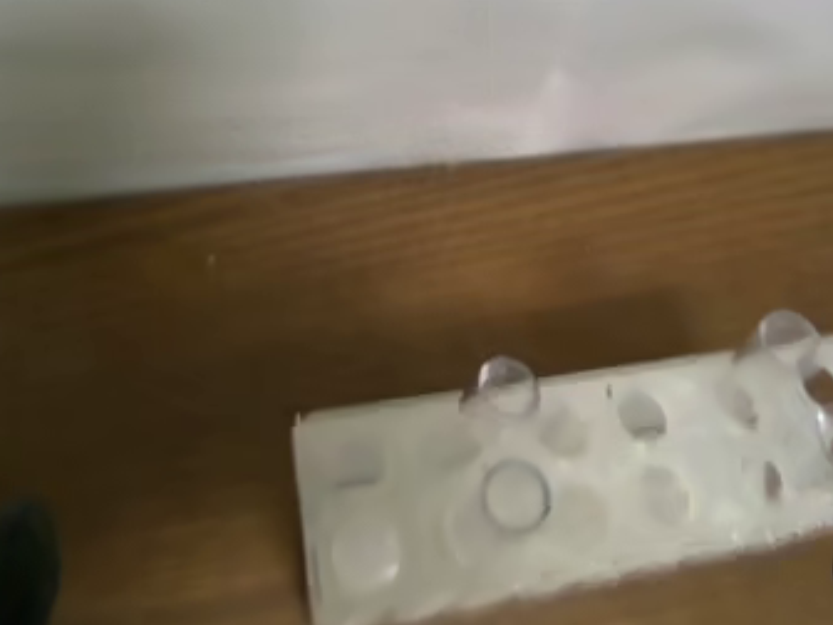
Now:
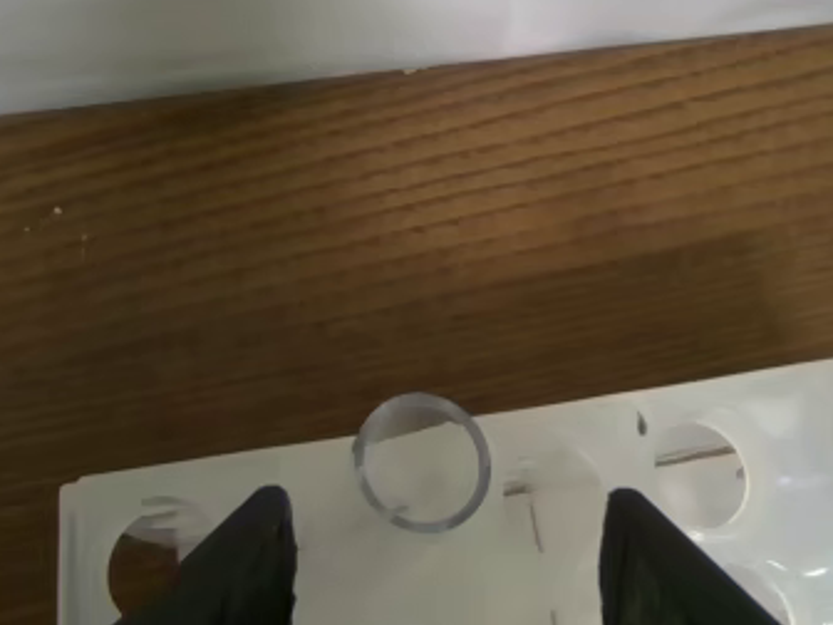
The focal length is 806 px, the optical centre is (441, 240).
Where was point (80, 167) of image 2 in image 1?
[224, 228]
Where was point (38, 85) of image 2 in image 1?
[197, 171]
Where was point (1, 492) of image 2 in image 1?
[186, 448]
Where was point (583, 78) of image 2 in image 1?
[573, 172]
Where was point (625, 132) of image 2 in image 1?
[602, 212]
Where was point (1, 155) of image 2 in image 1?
[168, 218]
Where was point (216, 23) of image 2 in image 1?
[327, 133]
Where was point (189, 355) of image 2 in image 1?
[308, 360]
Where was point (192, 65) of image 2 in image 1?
[303, 159]
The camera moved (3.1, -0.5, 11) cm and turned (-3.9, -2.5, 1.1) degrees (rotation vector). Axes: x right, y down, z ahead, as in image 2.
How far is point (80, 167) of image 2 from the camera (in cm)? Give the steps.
In image 1: (224, 228)
Lens distortion: small
Without the rotation = (224, 228) rotated by (3.9, 2.5, -1.1) degrees = (260, 177)
Shift in x = 260 - 80 = 180 px
Pixels from centre = 260 - 441 = -181 px
Depth = (focal length · move right - pixels from centre · move ahead) / shift = (806 · 3.1 - (-181) · 11) / 180 = (2498.6 - (-1991)) / 180 = 4489.6 / 180 = 24.9 cm
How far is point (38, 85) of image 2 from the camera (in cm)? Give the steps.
In image 1: (197, 171)
Lens distortion: small
Without the rotation = (197, 171) rotated by (3.9, 2.5, -1.1) degrees = (231, 121)
Shift in x = 231 - 38 = 193 px
Pixels from centre = 231 - 441 = -210 px
Depth = (focal length · move right - pixels from centre · move ahead) / shift = (806 · 3.1 - (-210) · 11) / 193 = (2498.6 - (-2310)) / 193 = 4808.6 / 193 = 24.9 cm
